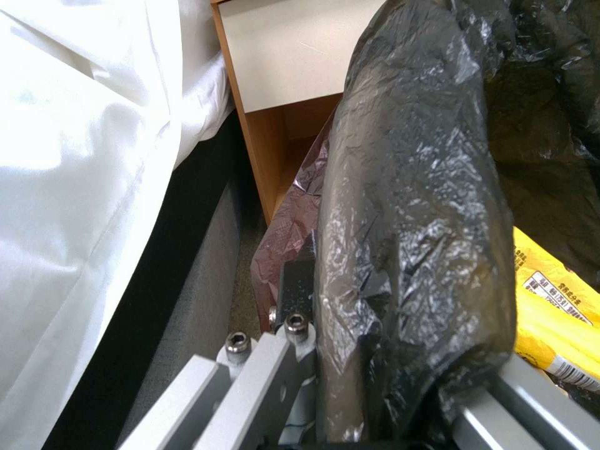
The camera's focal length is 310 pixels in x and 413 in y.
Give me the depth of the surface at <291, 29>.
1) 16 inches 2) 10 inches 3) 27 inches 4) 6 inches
1) 16 inches
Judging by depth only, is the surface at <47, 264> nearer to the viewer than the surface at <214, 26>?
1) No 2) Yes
2) Yes
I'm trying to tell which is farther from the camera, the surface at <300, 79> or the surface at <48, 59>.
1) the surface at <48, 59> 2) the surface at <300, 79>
2) the surface at <300, 79>
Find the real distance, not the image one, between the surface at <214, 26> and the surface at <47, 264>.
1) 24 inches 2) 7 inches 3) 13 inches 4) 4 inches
3) 13 inches
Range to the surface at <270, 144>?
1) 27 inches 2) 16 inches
1) 27 inches
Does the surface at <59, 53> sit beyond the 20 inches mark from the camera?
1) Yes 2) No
2) No
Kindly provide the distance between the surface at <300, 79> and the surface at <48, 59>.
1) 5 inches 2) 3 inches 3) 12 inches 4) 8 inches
3) 12 inches
